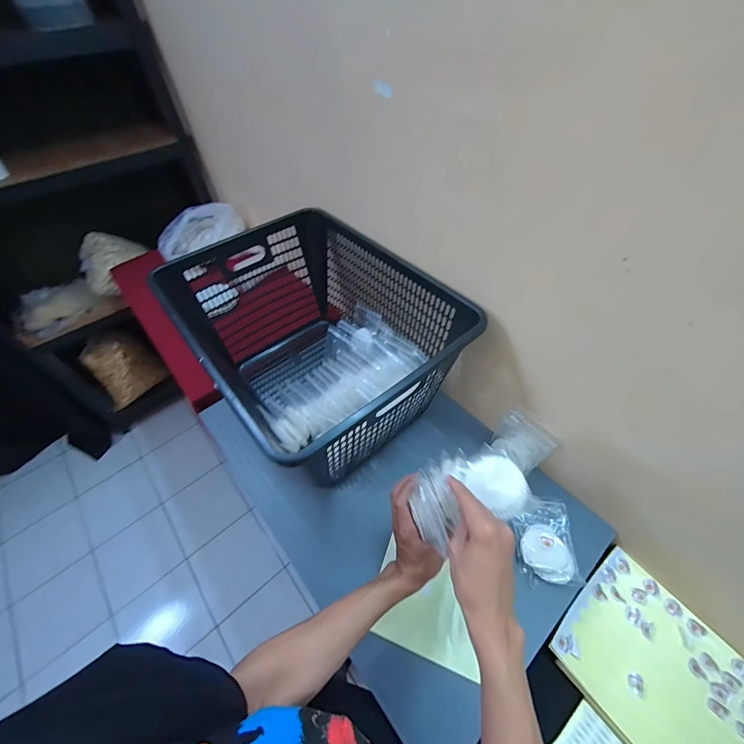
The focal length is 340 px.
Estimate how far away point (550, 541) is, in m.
0.589
